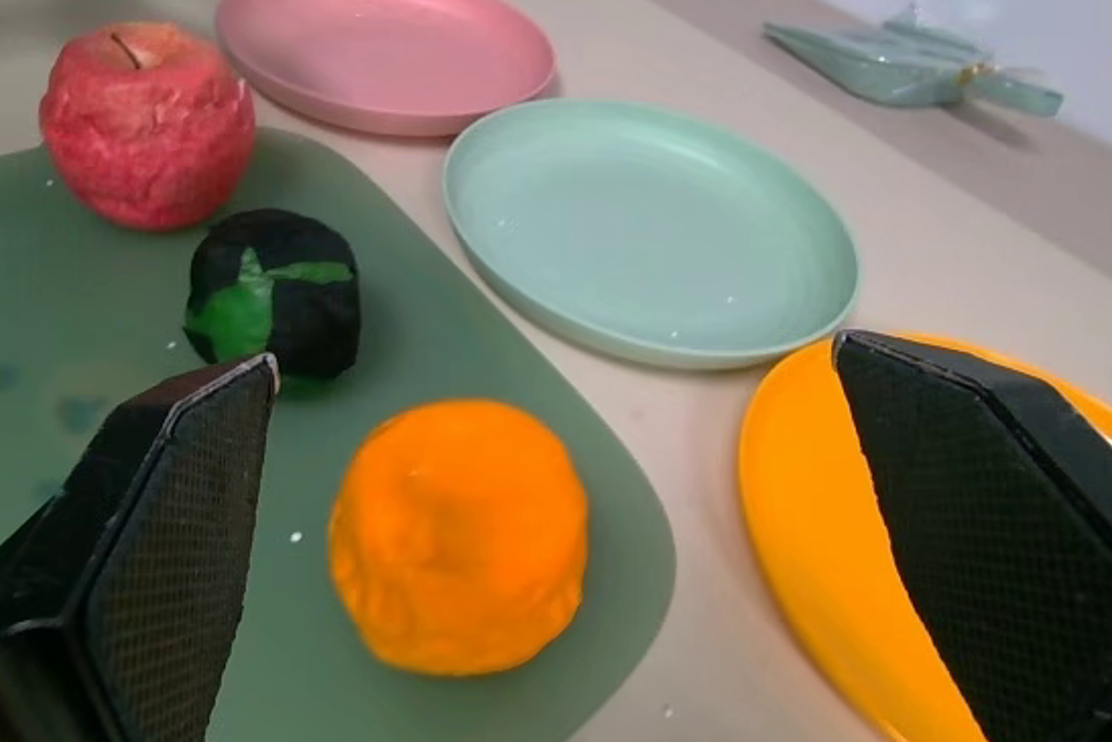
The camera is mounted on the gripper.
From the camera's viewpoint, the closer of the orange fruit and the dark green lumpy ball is the orange fruit.
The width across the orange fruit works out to 0.06 m.
